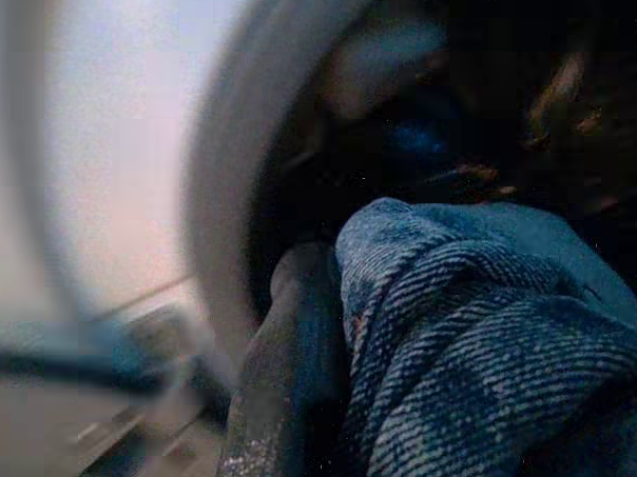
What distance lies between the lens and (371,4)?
158 millimetres

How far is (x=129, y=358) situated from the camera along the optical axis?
0.684ft

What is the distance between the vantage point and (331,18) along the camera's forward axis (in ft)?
0.491

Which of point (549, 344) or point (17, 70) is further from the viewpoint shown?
point (17, 70)

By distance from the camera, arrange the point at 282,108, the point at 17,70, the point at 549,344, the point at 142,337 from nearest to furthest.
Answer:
the point at 549,344 → the point at 17,70 → the point at 282,108 → the point at 142,337

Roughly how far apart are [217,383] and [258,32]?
0.173 metres

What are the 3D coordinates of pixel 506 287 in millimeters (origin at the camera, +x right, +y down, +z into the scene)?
(26, 7, 60)

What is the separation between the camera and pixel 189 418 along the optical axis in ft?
0.704

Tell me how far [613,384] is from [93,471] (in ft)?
0.684

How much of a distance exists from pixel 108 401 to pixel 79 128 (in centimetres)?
11.9

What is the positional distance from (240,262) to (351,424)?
0.479ft

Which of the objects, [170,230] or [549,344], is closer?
[549,344]

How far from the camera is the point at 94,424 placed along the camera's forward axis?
0.186m

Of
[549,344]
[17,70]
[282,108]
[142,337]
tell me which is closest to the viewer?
[549,344]

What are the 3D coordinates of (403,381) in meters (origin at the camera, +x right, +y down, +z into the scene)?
(0.011, 0.018, 0.054)

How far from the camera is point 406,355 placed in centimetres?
5.5

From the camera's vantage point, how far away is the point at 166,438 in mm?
207

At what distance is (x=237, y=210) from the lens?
0.180 metres

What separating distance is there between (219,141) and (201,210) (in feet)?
0.102

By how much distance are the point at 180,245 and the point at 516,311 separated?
6.02 inches

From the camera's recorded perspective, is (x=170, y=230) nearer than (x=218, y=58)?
No

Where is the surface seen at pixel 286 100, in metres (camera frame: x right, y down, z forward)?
(-0.012, -0.054, 0.166)

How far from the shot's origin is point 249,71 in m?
0.147
